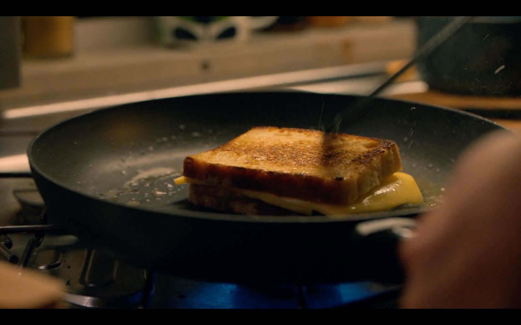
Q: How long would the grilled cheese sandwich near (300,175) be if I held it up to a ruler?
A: 13.6 cm
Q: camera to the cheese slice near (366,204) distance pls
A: 49.1 cm
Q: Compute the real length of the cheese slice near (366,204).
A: 14.5 cm
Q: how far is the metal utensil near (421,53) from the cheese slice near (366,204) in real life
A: 11.0 cm
